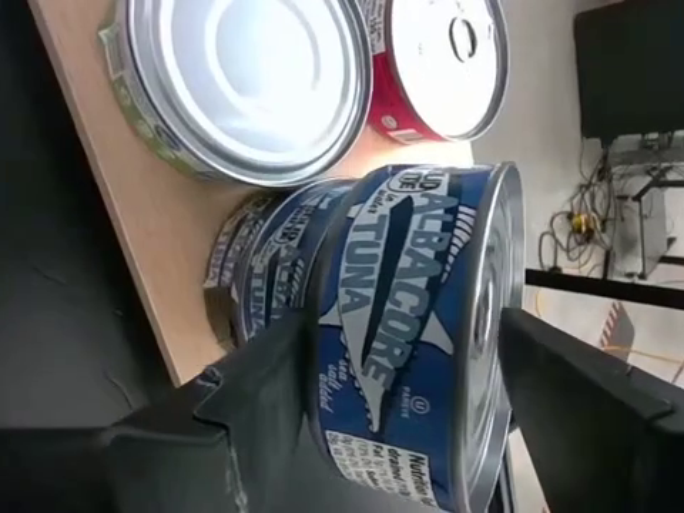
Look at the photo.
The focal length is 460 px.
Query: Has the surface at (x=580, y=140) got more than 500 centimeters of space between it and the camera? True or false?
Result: false
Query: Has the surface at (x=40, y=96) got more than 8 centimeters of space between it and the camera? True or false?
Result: true
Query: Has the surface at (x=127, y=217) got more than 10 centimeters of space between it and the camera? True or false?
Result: true
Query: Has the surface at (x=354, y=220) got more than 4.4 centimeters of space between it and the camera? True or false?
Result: true
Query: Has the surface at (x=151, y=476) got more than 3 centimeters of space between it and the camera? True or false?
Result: true
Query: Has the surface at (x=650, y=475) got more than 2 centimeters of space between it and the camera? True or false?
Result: true
